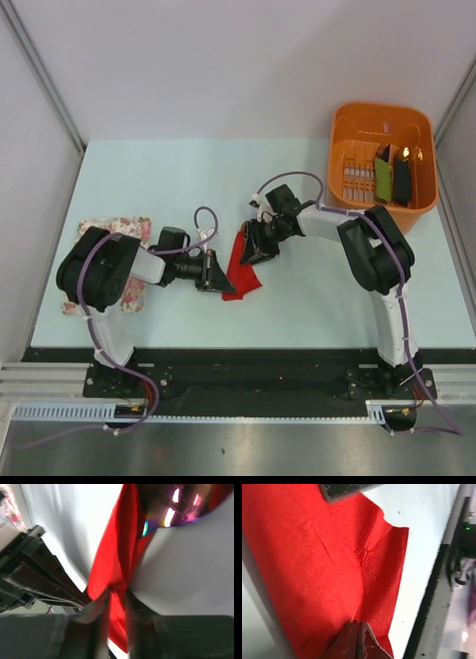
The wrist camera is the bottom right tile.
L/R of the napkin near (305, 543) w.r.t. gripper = left
